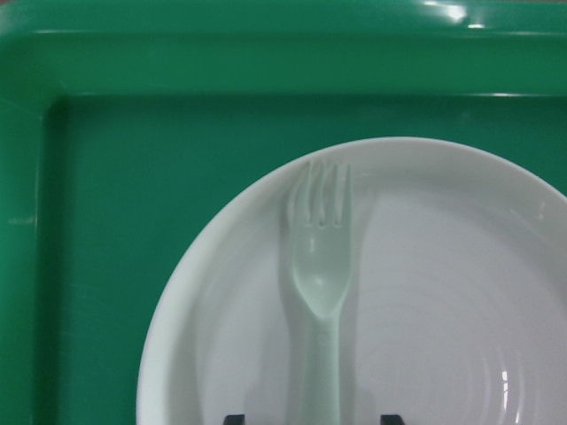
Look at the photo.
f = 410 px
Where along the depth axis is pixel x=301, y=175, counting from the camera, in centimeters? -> 15.2
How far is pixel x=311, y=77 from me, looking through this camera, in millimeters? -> 163
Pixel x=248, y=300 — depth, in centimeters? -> 15.6
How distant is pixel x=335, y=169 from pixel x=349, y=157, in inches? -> 0.3
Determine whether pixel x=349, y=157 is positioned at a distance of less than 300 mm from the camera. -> yes
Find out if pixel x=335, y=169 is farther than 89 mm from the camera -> yes
